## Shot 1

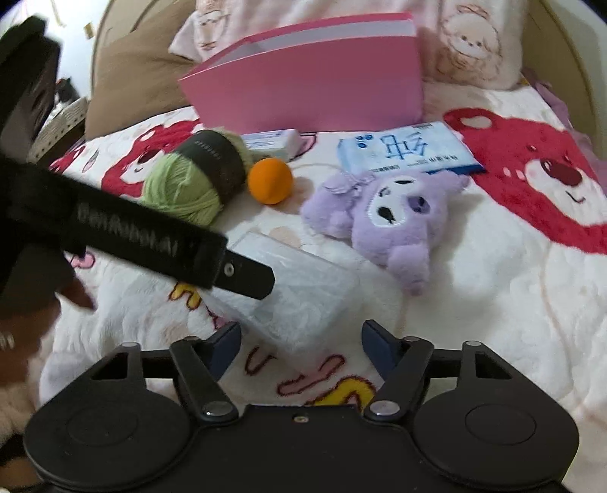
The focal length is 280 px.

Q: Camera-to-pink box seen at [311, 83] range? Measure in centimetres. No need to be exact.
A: 25 centimeters
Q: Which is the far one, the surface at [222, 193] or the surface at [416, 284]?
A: the surface at [222, 193]
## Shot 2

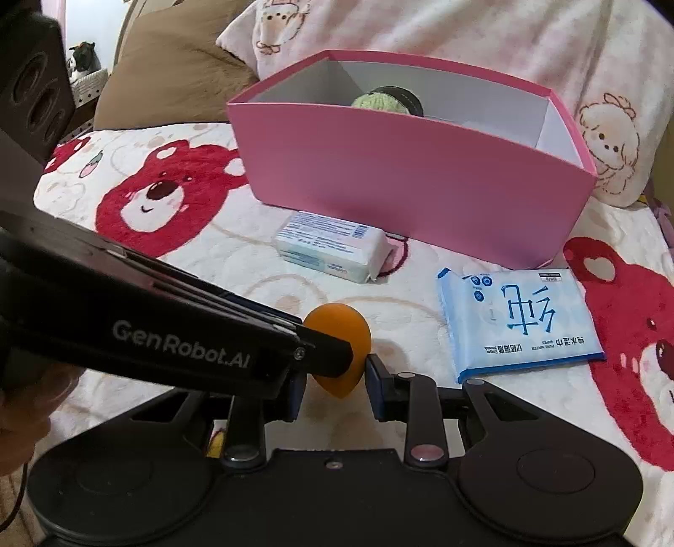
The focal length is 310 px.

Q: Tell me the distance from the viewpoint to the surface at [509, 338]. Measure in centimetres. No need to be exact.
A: 17 centimeters
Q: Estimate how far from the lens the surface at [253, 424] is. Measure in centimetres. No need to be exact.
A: 7 centimeters
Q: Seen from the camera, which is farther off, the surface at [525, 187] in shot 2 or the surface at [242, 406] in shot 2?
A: the surface at [525, 187] in shot 2
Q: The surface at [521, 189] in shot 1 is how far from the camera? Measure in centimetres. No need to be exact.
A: 17 centimeters
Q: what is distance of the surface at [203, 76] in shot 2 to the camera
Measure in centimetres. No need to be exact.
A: 40 centimeters
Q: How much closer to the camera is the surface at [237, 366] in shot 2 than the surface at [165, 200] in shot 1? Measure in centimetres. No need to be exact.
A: 14 centimeters
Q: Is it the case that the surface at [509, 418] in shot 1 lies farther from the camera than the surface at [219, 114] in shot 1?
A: nope
